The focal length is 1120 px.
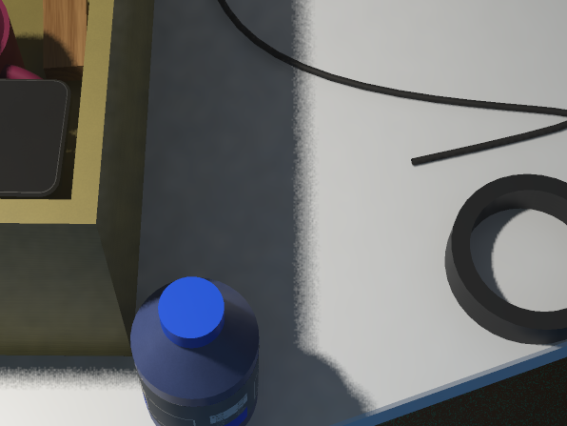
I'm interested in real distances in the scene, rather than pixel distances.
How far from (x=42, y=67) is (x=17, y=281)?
21.8cm

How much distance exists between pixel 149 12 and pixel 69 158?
0.11 metres

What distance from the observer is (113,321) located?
22.85 inches

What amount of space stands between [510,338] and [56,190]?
0.875 ft

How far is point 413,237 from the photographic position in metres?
0.67

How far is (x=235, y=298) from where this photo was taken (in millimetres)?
544

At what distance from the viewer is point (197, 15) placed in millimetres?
734

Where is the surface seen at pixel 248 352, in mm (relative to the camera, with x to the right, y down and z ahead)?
(-17, 66, 535)

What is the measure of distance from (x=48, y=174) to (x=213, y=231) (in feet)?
0.42

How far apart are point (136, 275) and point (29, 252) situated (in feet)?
0.48

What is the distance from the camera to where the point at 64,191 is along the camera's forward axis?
0.67 m

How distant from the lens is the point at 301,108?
705 mm

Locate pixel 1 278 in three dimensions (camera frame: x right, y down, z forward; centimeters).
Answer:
(-13.4, 3.1, 52.9)

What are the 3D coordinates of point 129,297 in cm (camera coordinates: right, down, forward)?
(-8.4, 4.6, 61.0)

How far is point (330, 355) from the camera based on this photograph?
632 mm

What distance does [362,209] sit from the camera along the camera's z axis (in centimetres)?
67.4

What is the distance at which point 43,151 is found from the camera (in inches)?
22.63
